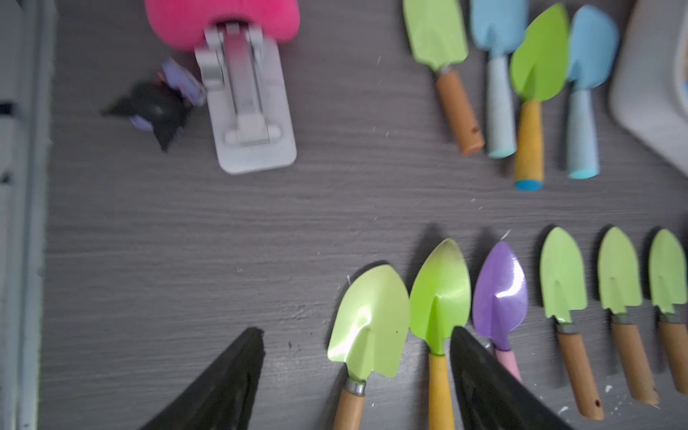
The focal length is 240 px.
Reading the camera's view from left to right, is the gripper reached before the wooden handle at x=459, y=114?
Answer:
yes
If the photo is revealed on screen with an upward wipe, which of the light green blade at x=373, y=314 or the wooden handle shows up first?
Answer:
the light green blade
